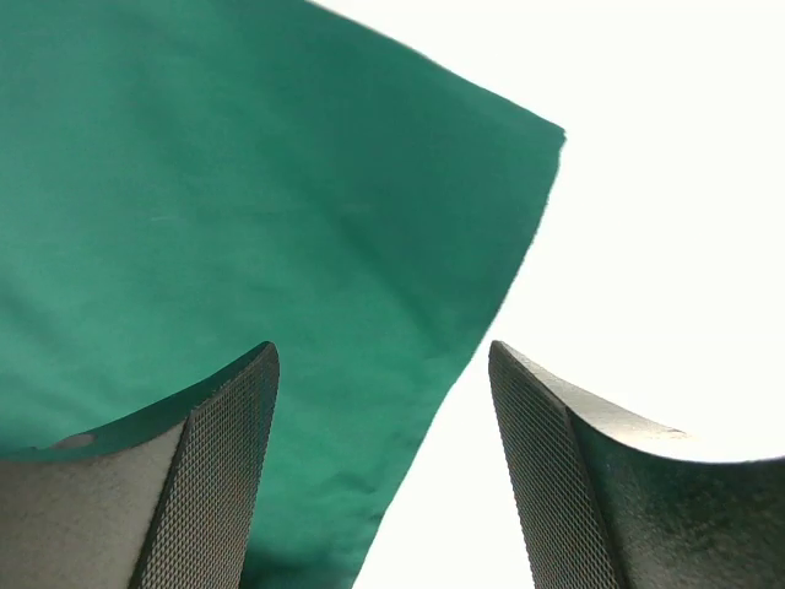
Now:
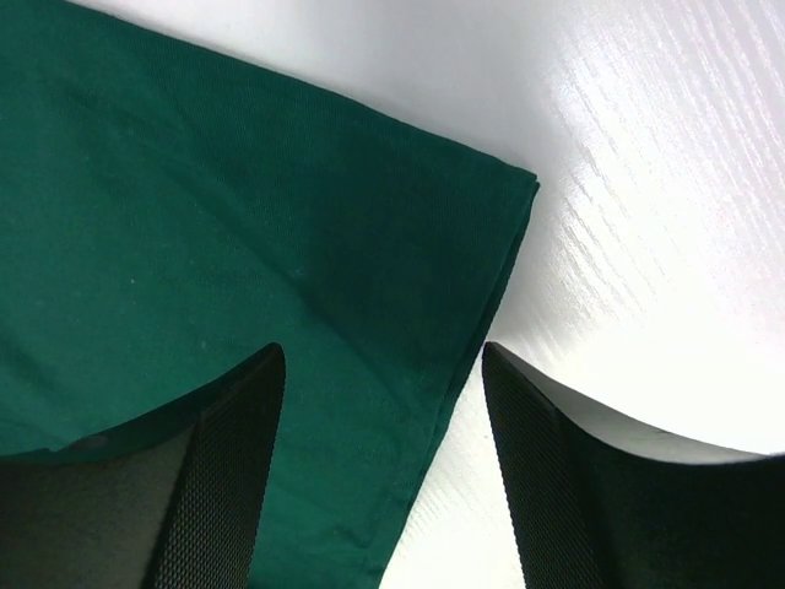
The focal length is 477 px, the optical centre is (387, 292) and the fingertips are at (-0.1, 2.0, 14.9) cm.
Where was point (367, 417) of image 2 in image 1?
[391, 357]
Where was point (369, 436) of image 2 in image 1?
[391, 376]
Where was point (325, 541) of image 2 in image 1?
[328, 490]
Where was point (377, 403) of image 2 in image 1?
[404, 342]
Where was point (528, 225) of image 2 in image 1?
[555, 176]
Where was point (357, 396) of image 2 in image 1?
[384, 336]
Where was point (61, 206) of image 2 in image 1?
[92, 132]
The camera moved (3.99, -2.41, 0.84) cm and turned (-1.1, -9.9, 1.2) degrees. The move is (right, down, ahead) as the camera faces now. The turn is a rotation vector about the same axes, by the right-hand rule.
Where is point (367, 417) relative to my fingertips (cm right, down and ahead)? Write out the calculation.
Match in image 1: (391, 357)
Lens distortion: small
Corrected for the turn = (391, 357) rotated by (1.1, 9.9, -1.2) degrees = (476, 348)
Disparity in x = 476 - 367 = 109 px
Pixels from centre = 476 - 387 = 89 px
Depth = (focal length * move right - pixels from centre * move ahead) / disparity = (477 * 3.99 - 89 * 0.84) / 109 = (1903.23 - 74.76) / 109 = 1828.47 / 109 = 16.8 cm
Right of the camera = (x - centre x) * depth / focal length = (367 - 387) * 16.8 / 477 = -0.7 cm
Down from the camera = (y - centre y) * depth / focal length = (417 - 292) * 16.8 / 477 = 4.4 cm
From the fingertips = (right, down, depth) - fingertips = (-0.7, 4.4, 16.8) - (-0.1, 2.0, 14.9) = (-0.6, 2.4, 1.9) cm
If I closed now, would that point be between the fingertips? no
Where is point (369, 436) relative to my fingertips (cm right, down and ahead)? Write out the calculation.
Match in image 1: (391, 376)
Lens distortion: small
Corrected for the turn = (391, 376) rotated by (1.1, 9.9, -1.2) degrees = (476, 367)
Disparity in x = 476 - 369 = 107 px
Pixels from centre = 476 - 387 = 89 px
Depth = (focal length * move right - pixels from centre * move ahead) / disparity = (477 * 3.99 - 89 * 0.84) / 107 = (1903.23 - 74.76) / 107 = 1828.47 / 107 = 17.1 cm
Right of the camera = (x - centre x) * depth / focal length = (369 - 387) * 17.1 / 477 = -0.6 cm
Down from the camera = (y - centre y) * depth / focal length = (436 - 292) * 17.1 / 477 = 5.2 cm
From the fingertips = (right, down, depth) - fingertips = (-0.6, 5.2, 17.1) - (-0.1, 2.0, 14.9) = (-0.5, 3.2, 2.2) cm
If I closed now, would that point be between the fingertips? no
